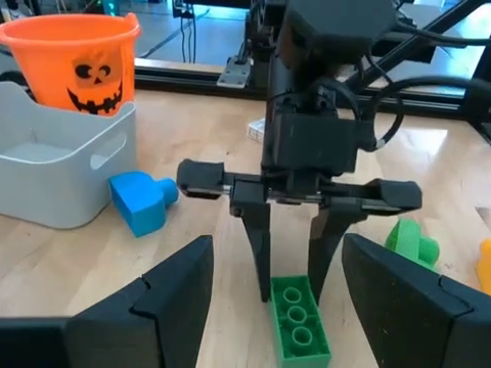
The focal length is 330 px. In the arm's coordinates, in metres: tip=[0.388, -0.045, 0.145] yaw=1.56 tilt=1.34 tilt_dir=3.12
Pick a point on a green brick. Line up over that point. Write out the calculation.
Green brick: pixel (302, 343)
Spot straight below the gripper: below the image
Offset right in the image ≈ 0.035 m
Offset up in the image ≈ 0.039 m
Image right, in the arm's axes = (cos(yaw), sin(yaw)) = (cos(1.56), sin(1.56)) = (0.011, 1.000)
Image up, in the arm's axes = (-sin(yaw), cos(yaw)) = (-1.000, 0.011)
Move = offset right × image right + offset up × image up = 0.035 × (0.011, 1.000) + 0.039 × (-1.000, 0.011) = (-0.039, 0.035) m
Goal = tip + move = (0.388, -0.045) + (-0.039, 0.035) = (0.349, -0.010) m
Length of the move = √((-0.039)² + 0.035²) = 0.052 m
Lined up before moving (within 0.02 m)? 0.052 ≥ 0.02, so no
